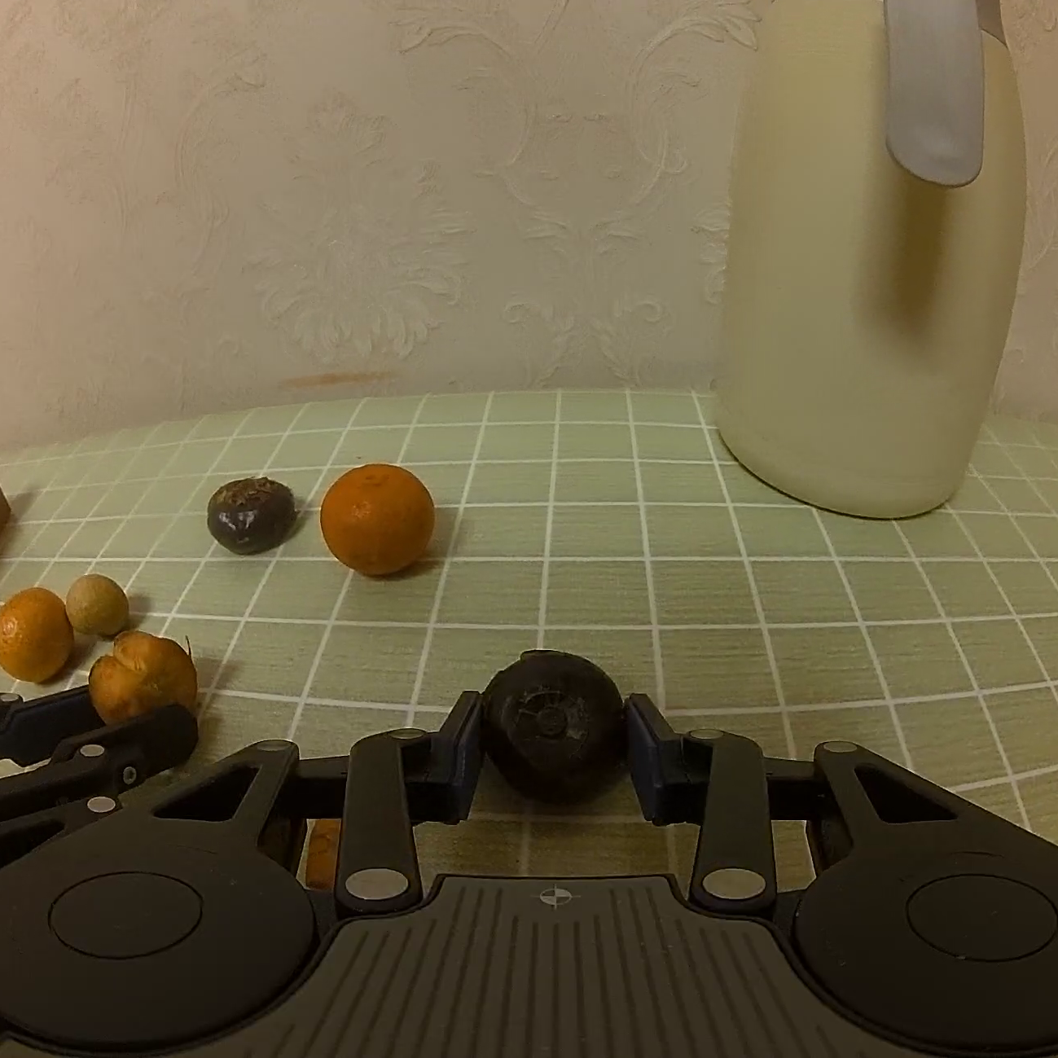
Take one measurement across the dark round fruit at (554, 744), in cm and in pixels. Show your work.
Physical size ≈ 3.5 cm
Opposite edges: (554, 651), (554, 802)
Size in the image = 802 - 651 = 151 px
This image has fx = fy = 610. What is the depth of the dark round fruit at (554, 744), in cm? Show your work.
Depth = focal length * physical size / size in the image = 610 * 3.5 / 151 = 14.1 cm
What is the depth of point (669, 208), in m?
0.29
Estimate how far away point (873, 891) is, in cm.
5.2
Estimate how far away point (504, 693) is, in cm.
13.6
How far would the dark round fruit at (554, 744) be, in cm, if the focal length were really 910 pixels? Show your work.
Depth = focal length * physical size / size in the image = 910 * 3.5 / 151 = 21.1 cm
